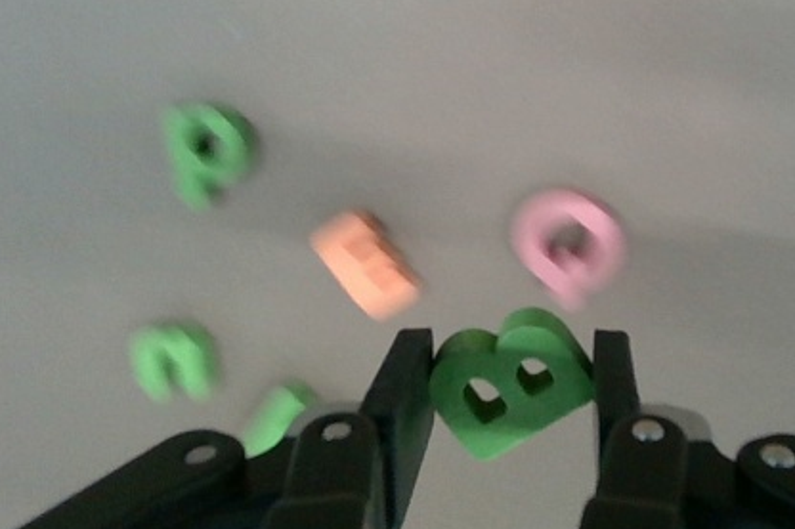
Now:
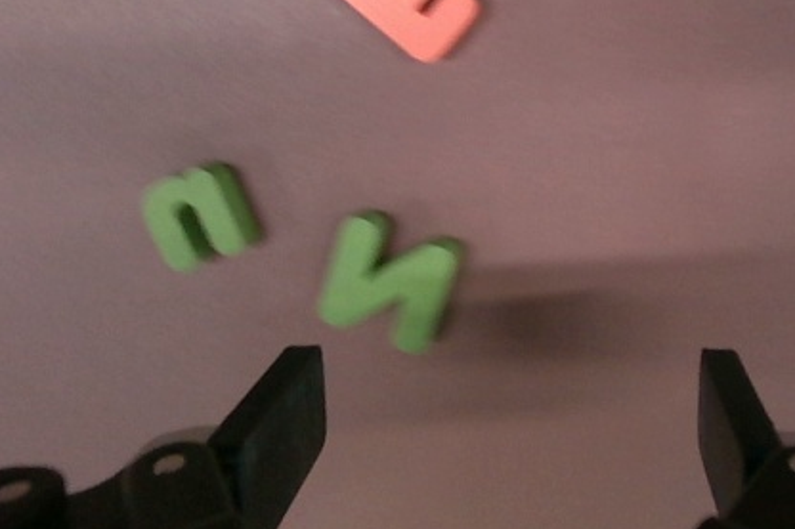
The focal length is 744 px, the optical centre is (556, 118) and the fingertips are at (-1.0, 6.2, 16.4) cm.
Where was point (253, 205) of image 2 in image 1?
[218, 368]
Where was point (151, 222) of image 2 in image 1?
[140, 363]
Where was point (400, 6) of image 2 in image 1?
[358, 276]
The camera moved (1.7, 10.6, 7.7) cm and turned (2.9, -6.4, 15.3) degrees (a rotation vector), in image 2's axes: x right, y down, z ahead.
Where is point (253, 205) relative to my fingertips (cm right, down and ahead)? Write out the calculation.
Match in image 1: (218, 368)
Lens distortion: small
With the camera's turn undone = (218, 368) rotated by (-2.9, 6.4, -15.3) degrees = (387, 469)
Parallax in y = 469 - 205 = 264 px
Pixels from centre = 469 - 118 = 351 px
Depth = (focal length * move down - pixels from centre * move ahead) / parallax = (744 * 10.6 - 351 * 7.7) / 264 = (7886.4 - 2702.7) / 264 = 5183.7 / 264 = 19.6 cm
Right of the camera = (x - centre x) * depth / focal length = (253 - 556) * 19.6 / 744 = -8.0 cm
Down from the camera = (y - centre y) * depth / focal length = (205 - 118) * 19.6 / 744 = 2.3 cm
From the fingertips = (right, down, depth) - fingertips = (-8.0, 2.3, 19.6) - (-1.0, 6.2, 16.4) = (-7.0, -3.9, 3.2) cm
If I closed now, would that point be between the fingertips? no
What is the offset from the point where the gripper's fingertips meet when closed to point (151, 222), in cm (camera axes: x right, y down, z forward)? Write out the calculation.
Match in image 1: (140, 363)
Lens distortion: small
With the camera's turn undone = (140, 363) rotated by (-2.9, 6.4, -15.3) degrees = (315, 480)
Parallax in y = 480 - 222 = 258 px
Pixels from centre = 480 - 118 = 362 px
Depth = (focal length * move down - pixels from centre * move ahead) / parallax = (744 * 10.6 - 362 * 7.7) / 258 = (7886.4 - 2787.4) / 258 = 5099 / 258 = 19.8 cm
Right of the camera = (x - centre x) * depth / focal length = (151 - 556) * 19.8 / 744 = -10.8 cm
Down from the camera = (y - centre y) * depth / focal length = (222 - 118) * 19.8 / 744 = 2.8 cm
From the fingertips = (right, down, depth) - fingertips = (-10.8, 2.8, 19.8) - (-1.0, 6.2, 16.4) = (-9.8, -3.4, 3.4) cm
If I closed now, would that point be between the fingertips? no
